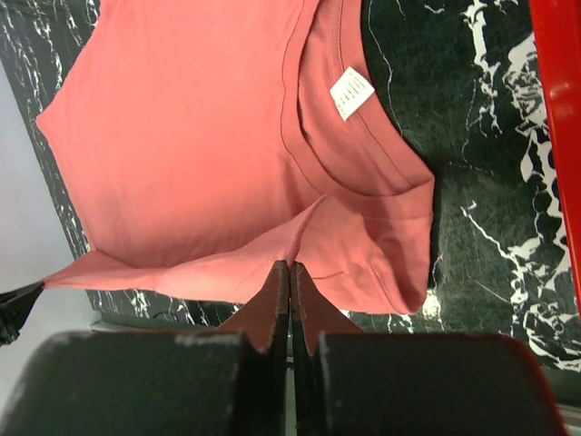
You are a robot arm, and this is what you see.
**Question:** the white neck label @ 350,93 how wide
Answer in inches.
**Answer:** 1.2 inches.

**Question:** distance from the shirt @ 182,136 to the white neck label @ 350,93? Answer in inches.
**Answer:** 8.9 inches.

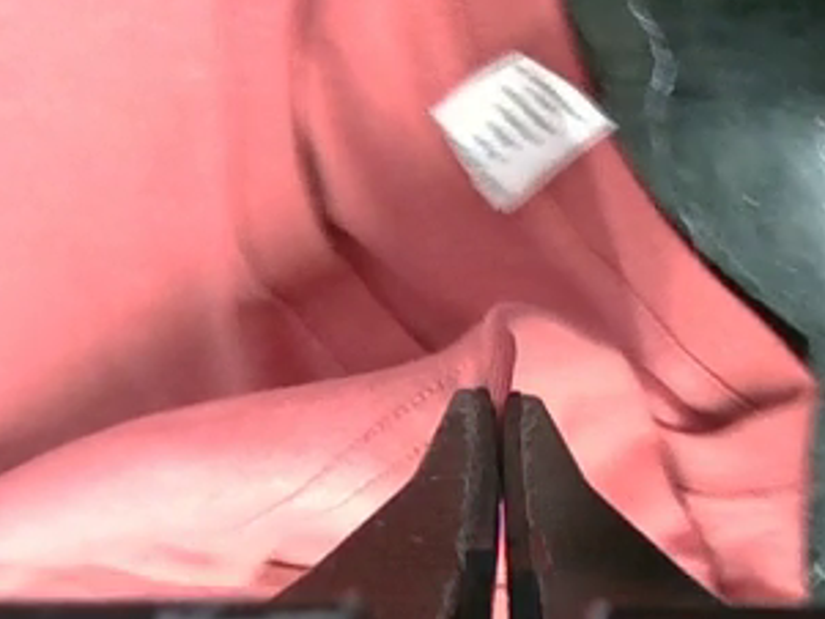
**Question:** the white label @ 519,127 how wide
Answer in inches.
**Answer:** 1.2 inches.

